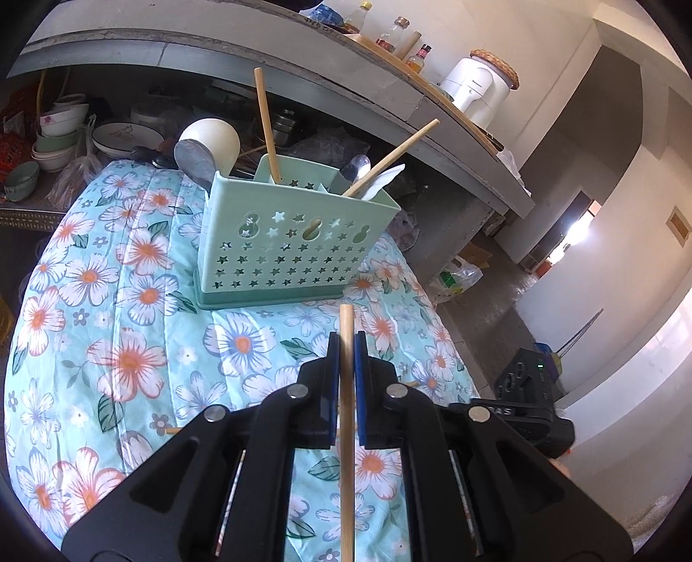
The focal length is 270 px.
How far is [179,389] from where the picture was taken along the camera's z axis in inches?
6.51

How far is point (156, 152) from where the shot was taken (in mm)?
333

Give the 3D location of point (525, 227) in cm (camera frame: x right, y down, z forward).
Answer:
(322.7, -87.2, 399.1)

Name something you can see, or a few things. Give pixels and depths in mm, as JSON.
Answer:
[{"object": "green star-holed utensil caddy", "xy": [286, 242], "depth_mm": 230}, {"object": "white bowl", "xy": [212, 143], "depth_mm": 176}, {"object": "concrete counter shelf", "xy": [303, 78], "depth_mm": 278}, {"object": "wooden chopstick", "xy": [346, 415], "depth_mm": 109}, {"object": "floral cloth", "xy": [130, 329], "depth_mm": 167}]

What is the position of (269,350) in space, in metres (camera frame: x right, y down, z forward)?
(-0.072, 0.069, 0.230)

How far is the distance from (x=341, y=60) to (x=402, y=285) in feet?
1.163

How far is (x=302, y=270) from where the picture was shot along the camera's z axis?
27.3 centimetres

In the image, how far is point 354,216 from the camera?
24.4 centimetres

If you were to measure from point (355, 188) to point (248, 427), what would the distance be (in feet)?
0.648

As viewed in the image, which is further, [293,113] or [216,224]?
[293,113]

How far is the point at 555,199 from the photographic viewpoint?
3474 mm

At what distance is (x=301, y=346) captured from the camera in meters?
0.249

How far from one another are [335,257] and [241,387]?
162mm

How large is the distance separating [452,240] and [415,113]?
1.575ft

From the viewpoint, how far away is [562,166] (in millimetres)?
3206

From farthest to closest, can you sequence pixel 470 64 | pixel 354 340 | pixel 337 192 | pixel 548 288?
pixel 548 288, pixel 470 64, pixel 337 192, pixel 354 340

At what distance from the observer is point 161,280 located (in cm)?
21.7

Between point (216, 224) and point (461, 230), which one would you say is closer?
point (216, 224)
